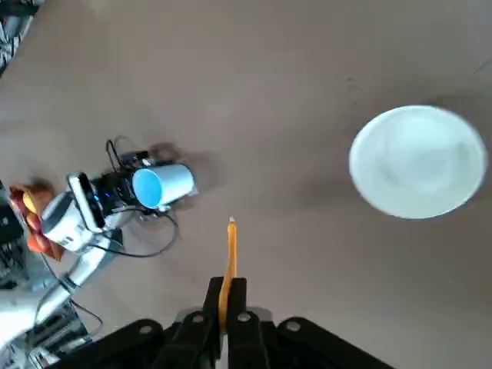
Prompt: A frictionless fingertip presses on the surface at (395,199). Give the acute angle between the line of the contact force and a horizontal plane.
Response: 30°

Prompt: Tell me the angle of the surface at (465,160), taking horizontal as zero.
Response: 53°

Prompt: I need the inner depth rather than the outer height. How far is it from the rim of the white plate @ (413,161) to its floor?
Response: 1.4 inches

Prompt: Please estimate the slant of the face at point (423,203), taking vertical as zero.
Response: 28°

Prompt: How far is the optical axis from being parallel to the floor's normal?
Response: 41°

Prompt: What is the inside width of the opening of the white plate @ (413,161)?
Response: 4.4 inches

